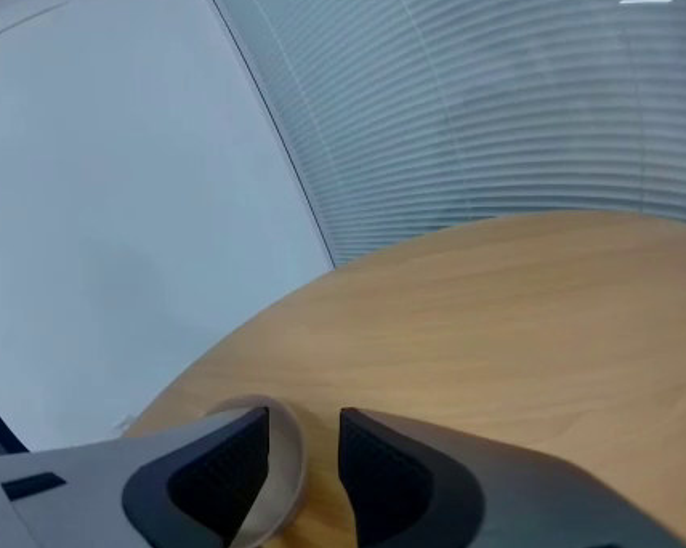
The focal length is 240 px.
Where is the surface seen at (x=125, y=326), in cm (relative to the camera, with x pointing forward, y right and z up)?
(59.3, -70.6, -16.6)

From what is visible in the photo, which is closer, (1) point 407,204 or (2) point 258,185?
(1) point 407,204

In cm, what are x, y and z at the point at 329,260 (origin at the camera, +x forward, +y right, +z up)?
(96.1, -5.4, 5.5)

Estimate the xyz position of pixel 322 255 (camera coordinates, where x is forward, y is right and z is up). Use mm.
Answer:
(944, -78, 73)

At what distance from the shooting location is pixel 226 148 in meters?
0.702

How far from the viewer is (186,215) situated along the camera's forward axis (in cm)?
67.6

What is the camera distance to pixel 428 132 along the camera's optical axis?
488 mm

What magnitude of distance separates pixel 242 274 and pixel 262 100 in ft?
2.024

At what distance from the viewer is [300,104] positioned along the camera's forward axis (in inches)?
25.26

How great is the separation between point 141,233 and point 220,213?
265 mm

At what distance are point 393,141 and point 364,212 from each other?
234mm

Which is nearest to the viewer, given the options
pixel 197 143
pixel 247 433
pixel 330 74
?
pixel 247 433

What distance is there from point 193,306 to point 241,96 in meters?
0.746

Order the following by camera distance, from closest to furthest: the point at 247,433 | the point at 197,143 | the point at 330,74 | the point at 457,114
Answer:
the point at 247,433
the point at 457,114
the point at 330,74
the point at 197,143

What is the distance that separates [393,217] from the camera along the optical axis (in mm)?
680

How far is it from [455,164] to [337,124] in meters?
0.334

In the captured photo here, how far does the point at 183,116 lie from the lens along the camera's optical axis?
0.622 meters

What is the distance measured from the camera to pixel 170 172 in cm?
63.1

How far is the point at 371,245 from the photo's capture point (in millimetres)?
798

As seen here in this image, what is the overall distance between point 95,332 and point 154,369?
9.55 inches

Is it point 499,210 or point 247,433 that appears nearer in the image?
point 247,433

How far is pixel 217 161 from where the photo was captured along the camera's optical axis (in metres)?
0.696
